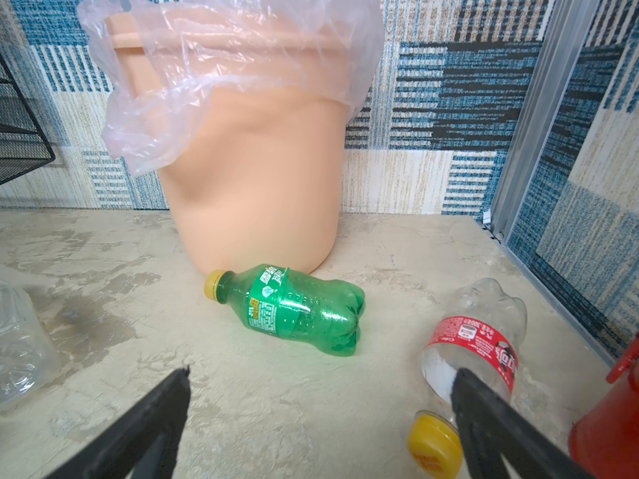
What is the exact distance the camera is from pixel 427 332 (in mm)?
274

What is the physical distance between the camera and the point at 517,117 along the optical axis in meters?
0.418

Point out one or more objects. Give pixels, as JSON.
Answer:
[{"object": "clear red-labelled bottle", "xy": [478, 344]}]

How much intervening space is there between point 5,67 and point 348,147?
1.738 feet

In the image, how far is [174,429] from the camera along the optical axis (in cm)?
8.6

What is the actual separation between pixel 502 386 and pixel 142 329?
1.043 feet

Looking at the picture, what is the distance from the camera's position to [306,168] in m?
0.260

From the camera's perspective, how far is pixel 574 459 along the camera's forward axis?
0.184 m

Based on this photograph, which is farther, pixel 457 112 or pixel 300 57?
pixel 457 112

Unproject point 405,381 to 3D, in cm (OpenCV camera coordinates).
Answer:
(7.4, 11.4, 23.3)

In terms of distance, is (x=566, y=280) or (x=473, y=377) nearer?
(x=473, y=377)

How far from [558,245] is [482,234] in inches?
3.74

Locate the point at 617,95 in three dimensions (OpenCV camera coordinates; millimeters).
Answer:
(334, -151, 296)

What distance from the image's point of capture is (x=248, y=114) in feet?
0.671

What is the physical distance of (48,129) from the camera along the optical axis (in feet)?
1.554

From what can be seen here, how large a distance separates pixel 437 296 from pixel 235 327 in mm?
231

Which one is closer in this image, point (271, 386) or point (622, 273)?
point (271, 386)

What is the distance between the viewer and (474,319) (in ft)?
0.680
